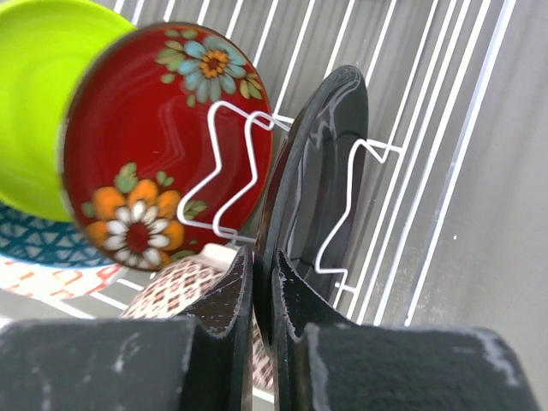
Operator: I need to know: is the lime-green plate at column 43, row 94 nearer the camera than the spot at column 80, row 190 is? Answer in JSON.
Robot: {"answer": false}
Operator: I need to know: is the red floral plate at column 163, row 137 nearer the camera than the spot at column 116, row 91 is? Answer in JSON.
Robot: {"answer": false}
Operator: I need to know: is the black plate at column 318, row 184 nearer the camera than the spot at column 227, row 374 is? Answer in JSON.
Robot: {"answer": false}
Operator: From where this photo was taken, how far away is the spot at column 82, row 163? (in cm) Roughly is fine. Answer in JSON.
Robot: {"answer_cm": 17}
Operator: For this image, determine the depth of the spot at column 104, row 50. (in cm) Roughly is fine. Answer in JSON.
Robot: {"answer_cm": 16}
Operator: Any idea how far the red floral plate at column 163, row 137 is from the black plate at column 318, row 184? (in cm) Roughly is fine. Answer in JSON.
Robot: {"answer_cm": 10}
